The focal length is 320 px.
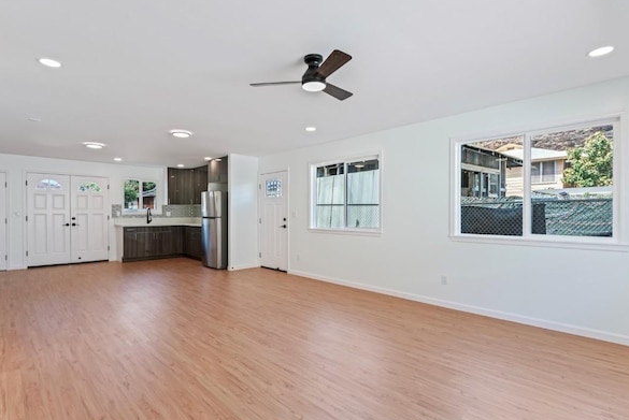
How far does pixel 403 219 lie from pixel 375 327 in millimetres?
1746

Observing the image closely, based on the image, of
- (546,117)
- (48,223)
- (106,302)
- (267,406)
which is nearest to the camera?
(267,406)

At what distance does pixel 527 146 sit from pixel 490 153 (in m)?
0.41

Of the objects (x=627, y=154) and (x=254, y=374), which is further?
(x=627, y=154)

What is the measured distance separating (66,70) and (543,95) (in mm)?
4678

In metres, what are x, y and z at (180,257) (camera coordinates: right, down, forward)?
(-3.71, 1.31, 8.69)

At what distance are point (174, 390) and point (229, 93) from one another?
2.73 metres

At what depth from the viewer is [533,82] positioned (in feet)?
10.3

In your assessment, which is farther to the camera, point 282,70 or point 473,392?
point 282,70

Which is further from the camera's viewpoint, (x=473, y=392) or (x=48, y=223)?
(x=48, y=223)

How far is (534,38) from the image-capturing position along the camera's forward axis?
235 cm

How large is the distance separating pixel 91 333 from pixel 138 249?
17.0ft

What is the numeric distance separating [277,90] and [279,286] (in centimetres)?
327

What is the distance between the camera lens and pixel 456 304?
4.09 meters

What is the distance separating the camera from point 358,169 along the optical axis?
5394 millimetres

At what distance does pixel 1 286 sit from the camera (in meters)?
5.22

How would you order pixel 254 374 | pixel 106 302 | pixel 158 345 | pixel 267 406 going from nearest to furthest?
pixel 267 406, pixel 254 374, pixel 158 345, pixel 106 302

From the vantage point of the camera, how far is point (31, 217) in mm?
6866

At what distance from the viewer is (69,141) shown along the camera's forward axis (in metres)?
5.43

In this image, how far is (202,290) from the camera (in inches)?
198

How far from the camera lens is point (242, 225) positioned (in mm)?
6928

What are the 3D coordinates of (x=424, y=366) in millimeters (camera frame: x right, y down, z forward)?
(883, 1269, 2575)

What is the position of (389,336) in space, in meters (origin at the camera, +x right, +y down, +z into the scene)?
(0.75, 1.27, 3.19)
